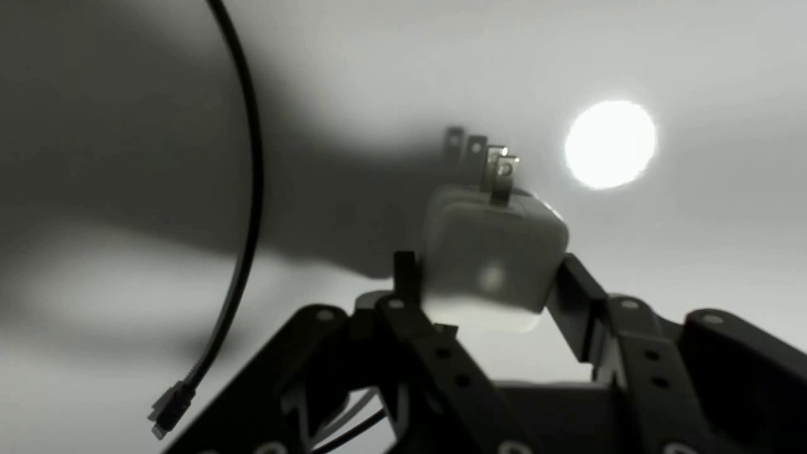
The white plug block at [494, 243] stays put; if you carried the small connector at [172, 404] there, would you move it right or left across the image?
right

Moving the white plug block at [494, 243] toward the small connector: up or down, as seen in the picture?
down

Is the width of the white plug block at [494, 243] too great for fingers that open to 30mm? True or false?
True

